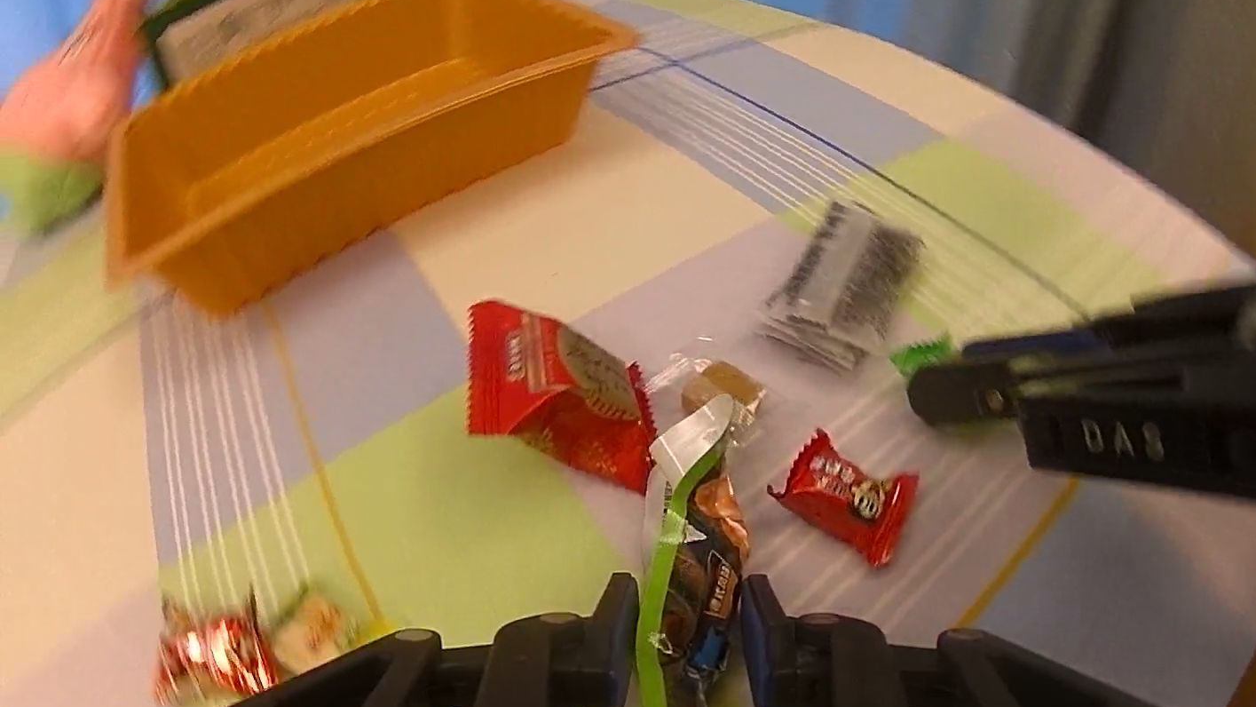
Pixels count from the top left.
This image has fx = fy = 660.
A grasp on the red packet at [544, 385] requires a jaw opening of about 37 millimetres.
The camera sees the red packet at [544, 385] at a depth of 174 millimetres.
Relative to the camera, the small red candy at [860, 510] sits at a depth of 178 millimetres.
